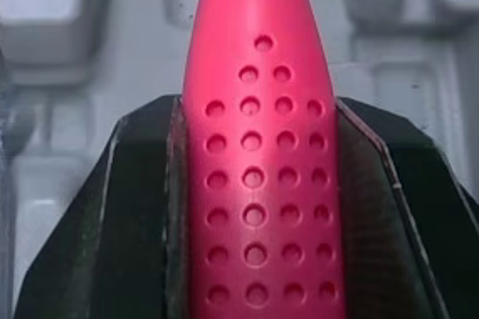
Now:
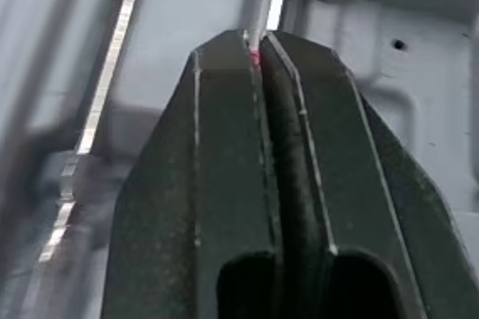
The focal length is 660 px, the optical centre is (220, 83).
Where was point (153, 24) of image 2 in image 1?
out of view
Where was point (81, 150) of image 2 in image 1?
out of view
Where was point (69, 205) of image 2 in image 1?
out of view
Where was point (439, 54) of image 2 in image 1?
out of view
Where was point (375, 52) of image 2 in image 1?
out of view
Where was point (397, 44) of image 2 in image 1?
out of view
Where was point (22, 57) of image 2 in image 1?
out of view
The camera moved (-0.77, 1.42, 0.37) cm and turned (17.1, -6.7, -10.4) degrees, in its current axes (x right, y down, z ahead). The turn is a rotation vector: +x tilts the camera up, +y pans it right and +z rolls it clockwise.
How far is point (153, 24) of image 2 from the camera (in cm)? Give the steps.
Same point in image 1: out of view, so can't triangulate
Depth by eye ≈ 12.0 cm
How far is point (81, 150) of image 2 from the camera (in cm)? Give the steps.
Same point in image 1: out of view, so can't triangulate
Depth by eye ≈ 11.1 cm
